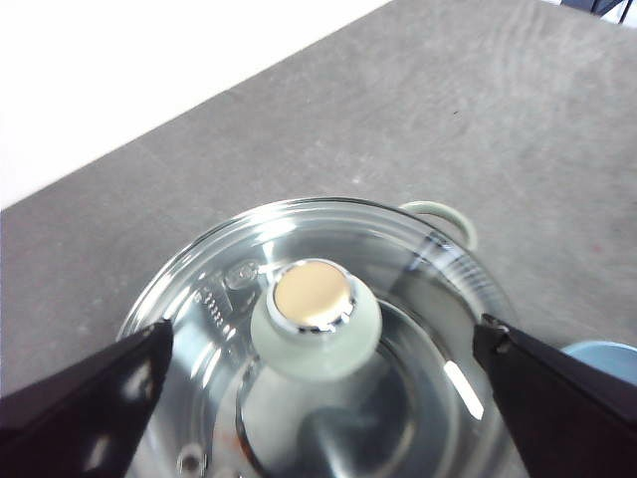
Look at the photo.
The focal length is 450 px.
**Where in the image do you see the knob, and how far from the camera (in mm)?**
(316, 317), 223 mm

